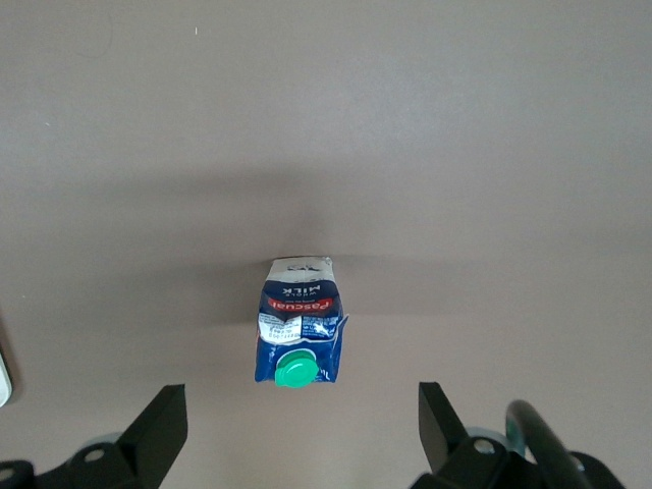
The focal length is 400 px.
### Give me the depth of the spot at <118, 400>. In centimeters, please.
Roughly 55.0 centimeters from the viewpoint.

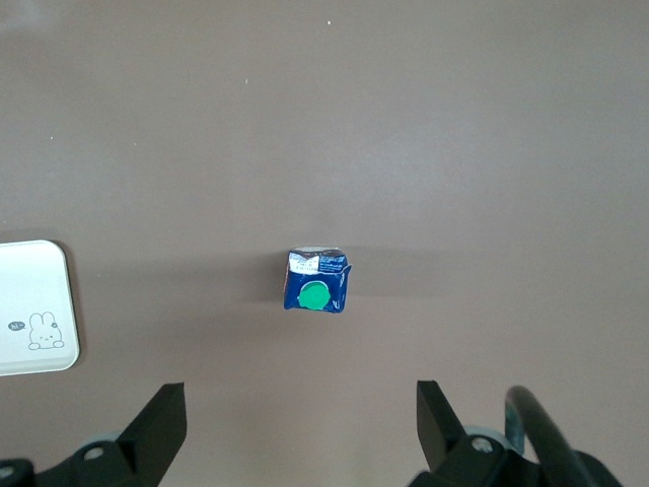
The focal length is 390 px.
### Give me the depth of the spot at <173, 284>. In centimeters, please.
Roughly 64.9 centimeters from the viewpoint.

